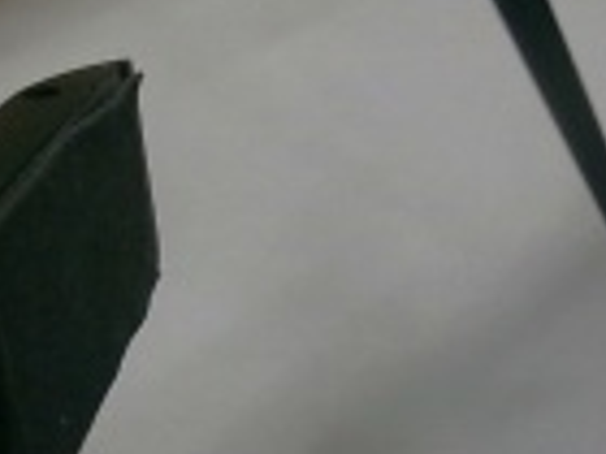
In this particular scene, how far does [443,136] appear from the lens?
225 mm

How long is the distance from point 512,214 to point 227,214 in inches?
2.61

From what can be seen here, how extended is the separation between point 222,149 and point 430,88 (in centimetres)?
5.8

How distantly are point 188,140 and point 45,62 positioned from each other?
0.04 metres

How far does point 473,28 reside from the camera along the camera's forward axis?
25.2 centimetres

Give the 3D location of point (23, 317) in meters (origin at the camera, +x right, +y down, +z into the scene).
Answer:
(-0.024, 0.008, 0.086)

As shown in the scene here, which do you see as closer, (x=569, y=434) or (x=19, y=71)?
(x=569, y=434)

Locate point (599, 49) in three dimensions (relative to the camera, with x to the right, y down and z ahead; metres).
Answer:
(0.084, -0.050, 0.258)

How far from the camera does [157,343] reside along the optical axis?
6.99 inches

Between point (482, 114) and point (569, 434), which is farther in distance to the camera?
point (482, 114)

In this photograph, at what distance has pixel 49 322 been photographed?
9.1 cm

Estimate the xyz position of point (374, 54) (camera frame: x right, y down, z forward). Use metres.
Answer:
(0.019, -0.044, 0.237)

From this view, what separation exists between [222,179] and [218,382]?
0.05 m

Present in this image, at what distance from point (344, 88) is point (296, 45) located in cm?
1.7

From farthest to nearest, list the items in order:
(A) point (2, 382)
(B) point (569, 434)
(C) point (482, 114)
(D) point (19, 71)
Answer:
(C) point (482, 114) → (D) point (19, 71) → (B) point (569, 434) → (A) point (2, 382)

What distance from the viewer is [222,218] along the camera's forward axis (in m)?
0.20

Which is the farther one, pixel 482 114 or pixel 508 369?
pixel 482 114

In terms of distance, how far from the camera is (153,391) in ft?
0.56

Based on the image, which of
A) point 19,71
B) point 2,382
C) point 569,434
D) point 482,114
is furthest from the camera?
point 482,114

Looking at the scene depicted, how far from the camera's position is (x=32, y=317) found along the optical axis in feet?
0.29

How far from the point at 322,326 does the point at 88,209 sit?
9.3cm

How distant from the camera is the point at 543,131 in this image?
0.766ft

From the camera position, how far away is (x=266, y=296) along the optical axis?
188mm
